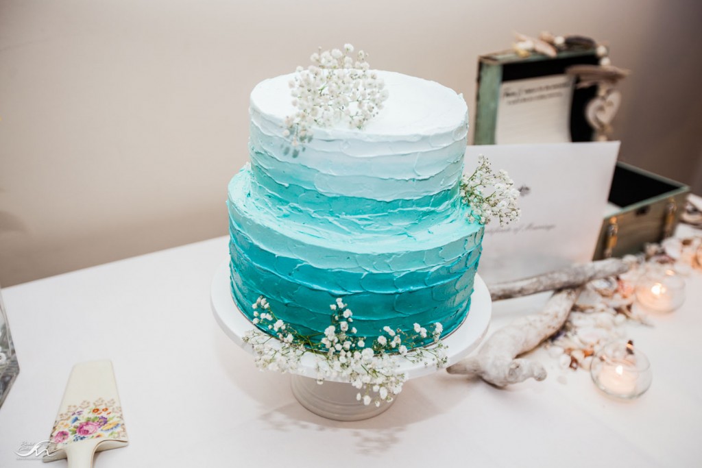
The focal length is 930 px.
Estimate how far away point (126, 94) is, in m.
1.170
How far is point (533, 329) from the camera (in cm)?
109.0
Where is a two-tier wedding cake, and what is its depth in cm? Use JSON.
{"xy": [356, 214], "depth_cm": 86.0}
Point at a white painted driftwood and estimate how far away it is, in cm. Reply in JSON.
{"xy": [559, 279], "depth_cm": 117.1}
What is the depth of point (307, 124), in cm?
83.9
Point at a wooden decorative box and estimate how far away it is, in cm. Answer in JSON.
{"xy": [528, 70], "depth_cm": 134.1}
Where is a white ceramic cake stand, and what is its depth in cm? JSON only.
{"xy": [344, 390], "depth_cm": 97.6}
